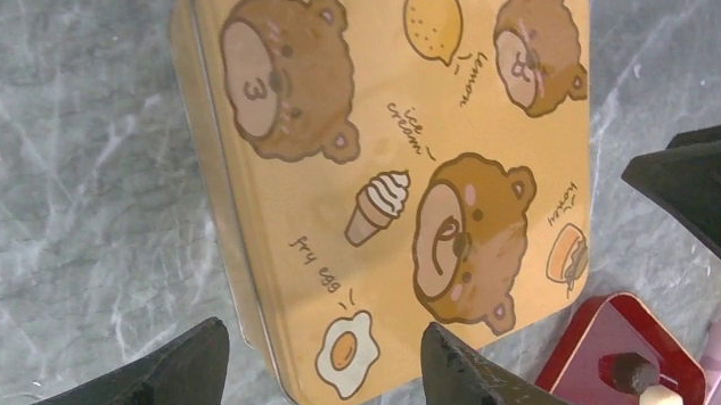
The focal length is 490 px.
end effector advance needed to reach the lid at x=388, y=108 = 3.7 inches
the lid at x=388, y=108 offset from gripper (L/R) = 0.9 inches right
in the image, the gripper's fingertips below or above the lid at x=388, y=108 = below
